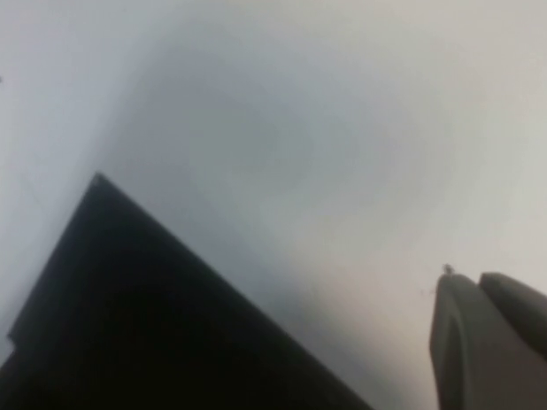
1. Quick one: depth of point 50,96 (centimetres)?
About 21 centimetres.
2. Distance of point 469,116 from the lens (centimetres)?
About 19 centimetres.
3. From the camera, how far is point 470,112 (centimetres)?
About 19 centimetres.
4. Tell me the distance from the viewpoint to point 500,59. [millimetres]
About 191 millimetres.
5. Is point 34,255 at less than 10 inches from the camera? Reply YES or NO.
YES.
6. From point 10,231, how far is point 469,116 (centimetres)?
About 18 centimetres.
